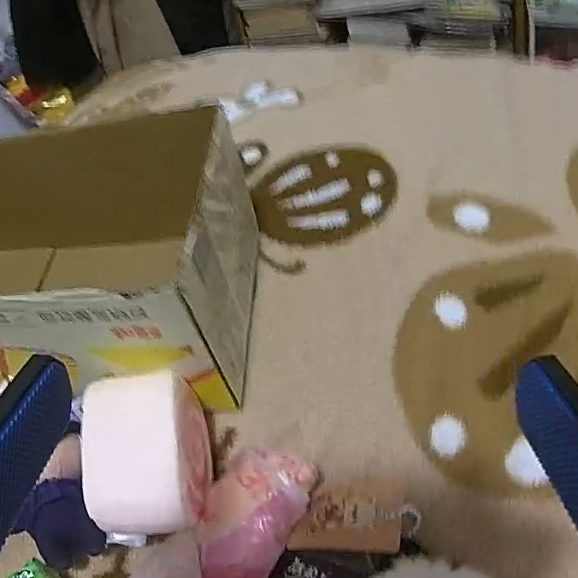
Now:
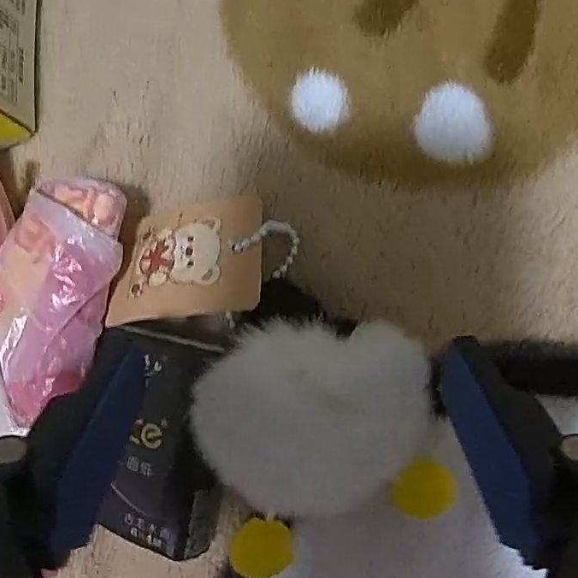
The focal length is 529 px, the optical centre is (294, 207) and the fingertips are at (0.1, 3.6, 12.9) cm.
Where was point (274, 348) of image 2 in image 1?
[413, 571]
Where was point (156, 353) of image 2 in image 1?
[323, 568]
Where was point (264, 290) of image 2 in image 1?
[402, 543]
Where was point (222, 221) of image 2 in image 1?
[378, 499]
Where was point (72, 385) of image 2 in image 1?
out of view
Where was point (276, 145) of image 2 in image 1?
[417, 459]
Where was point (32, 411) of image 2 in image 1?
out of view
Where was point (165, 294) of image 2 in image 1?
[334, 535]
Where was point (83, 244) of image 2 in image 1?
[289, 494]
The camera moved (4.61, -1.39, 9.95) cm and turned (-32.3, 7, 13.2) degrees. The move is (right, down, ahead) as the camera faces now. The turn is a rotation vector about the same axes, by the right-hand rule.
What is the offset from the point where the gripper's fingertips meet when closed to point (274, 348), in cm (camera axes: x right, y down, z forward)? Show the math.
Same point in image 1: (413, 571)
Lens distortion: too large to triangulate
Depth by eye ≈ 12.0 cm
Right of the camera = (x - centre x) * depth / focal length = (274 - 294) * 12.0 / 529 = -0.5 cm
Down from the camera = (y - centre y) * depth / focal length = (348 - 207) * 12.0 / 529 = 3.2 cm
From the fingertips = (right, down, depth) - fingertips = (-0.5, 3.2, 12.0) - (0.1, 3.6, 12.9) = (-0.6, -0.4, -0.9) cm
Between the fingers? yes
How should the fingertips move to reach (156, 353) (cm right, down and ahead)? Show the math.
Same point in image 1: (323, 568)
Lens distortion: too large to triangulate
Depth by eye ≈ 14.2 cm
Right of the camera ≈ -3.9 cm
Down from the camera ≈ 4.1 cm
From the fingertips = (right, down, depth) - fingertips = (-3.9, 4.1, 14.2) - (0.1, 3.6, 12.9) = (-4.0, 0.5, 1.3) cm
Between the fingers? maybe
